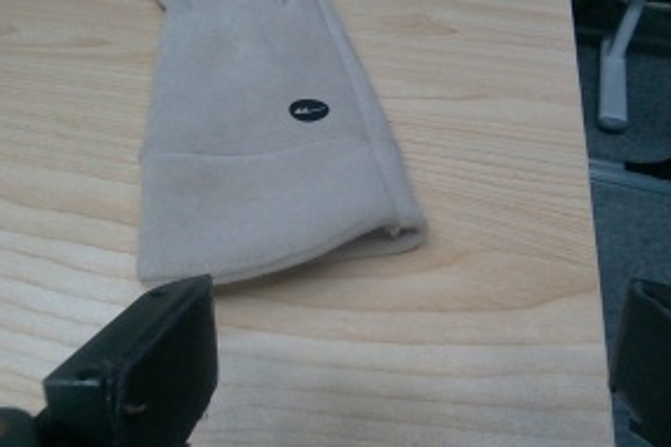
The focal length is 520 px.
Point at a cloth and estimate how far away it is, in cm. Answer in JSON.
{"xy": [275, 183], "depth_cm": 16.3}
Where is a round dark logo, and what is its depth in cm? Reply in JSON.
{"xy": [310, 112], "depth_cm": 18.9}
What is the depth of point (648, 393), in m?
0.083
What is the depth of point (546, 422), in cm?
12.7
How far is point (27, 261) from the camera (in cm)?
15.6
